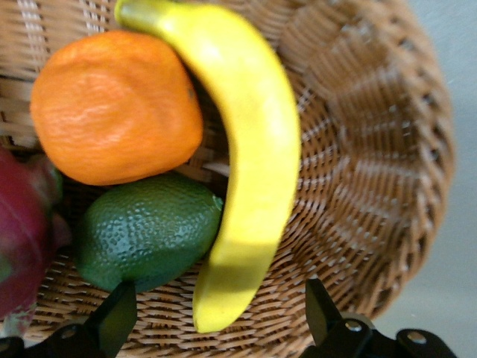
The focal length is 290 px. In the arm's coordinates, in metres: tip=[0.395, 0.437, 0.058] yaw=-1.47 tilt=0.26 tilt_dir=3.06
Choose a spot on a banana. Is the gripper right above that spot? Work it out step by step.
Banana: at (234, 63)
Spot straight below the gripper: (221, 285)
Gap right in the image ≈ 0.009 m
Gap up in the image ≈ 0.118 m
Image right, in the arm's axes = (cos(yaw), sin(yaw)) = (cos(-1.47), sin(-1.47)) = (0.101, -0.995)
Image up, in the arm's axes = (-sin(yaw), cos(yaw)) = (0.995, 0.101)
Move = gap right × image right + gap up × image up = 0.009 × (0.101, -0.995) + 0.118 × (0.995, 0.101) = (0.118, 0.003) m
New position = tip + move = (0.395, 0.437) + (0.118, 0.003) = (0.513, 0.440) m
Distance to move = √(0.118² + 0.003²) = 0.118 m
Lined up (within 0.02 m)? 0.118 ≥ 0.02, so no
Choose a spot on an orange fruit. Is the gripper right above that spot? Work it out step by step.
Orange fruit: at (115, 110)
Spot straight below the gripper: (221, 285)
Gap right in the image ≈ -0.037 m
Gap up in the image ≈ 0.100 m
Image right, in the arm's axes = (cos(yaw), sin(yaw)) = (cos(-1.47), sin(-1.47)) = (0.101, -0.995)
Image up, in the arm's axes = (-sin(yaw), cos(yaw)) = (0.995, 0.101)
Move = gap right × image right + gap up × image up = -0.037 × (0.101, -0.995) + 0.100 × (0.995, 0.101) = (0.096, 0.047) m
New position = tip + move = (0.395, 0.437) + (0.096, 0.047) = (0.491, 0.484) m
Distance to move = √(0.096² + 0.047²) = 0.107 m
Lined up (within 0.02 m)? 0.107 ≥ 0.02, so no
